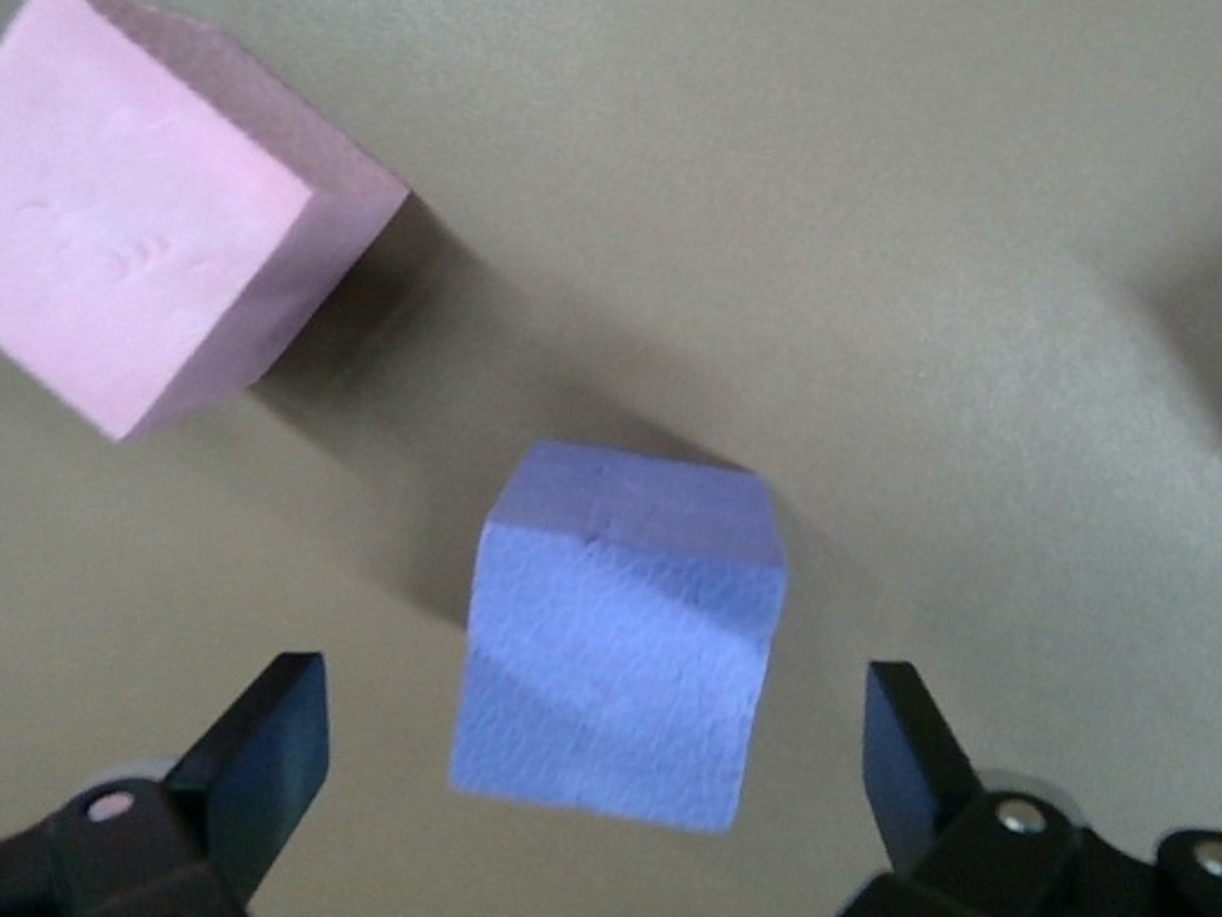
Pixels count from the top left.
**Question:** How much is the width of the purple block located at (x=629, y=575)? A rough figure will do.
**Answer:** About 6 cm

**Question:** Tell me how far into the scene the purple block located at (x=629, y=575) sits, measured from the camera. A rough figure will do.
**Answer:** About 18 cm

